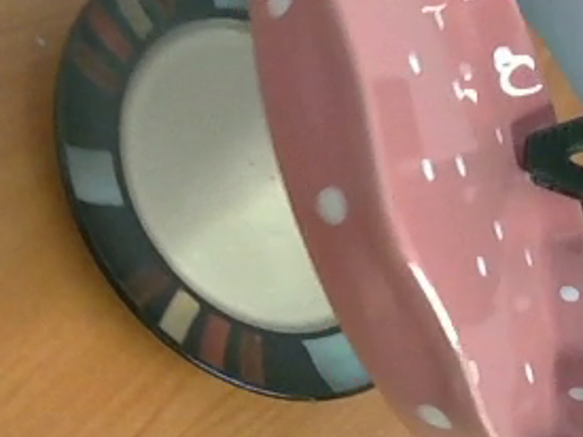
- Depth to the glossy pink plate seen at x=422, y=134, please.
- Around 10.1in.
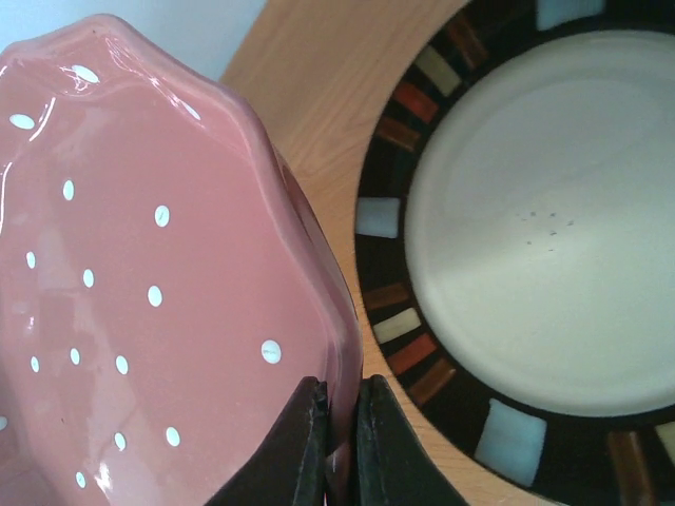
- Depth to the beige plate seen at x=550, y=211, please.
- Around 7.0in.
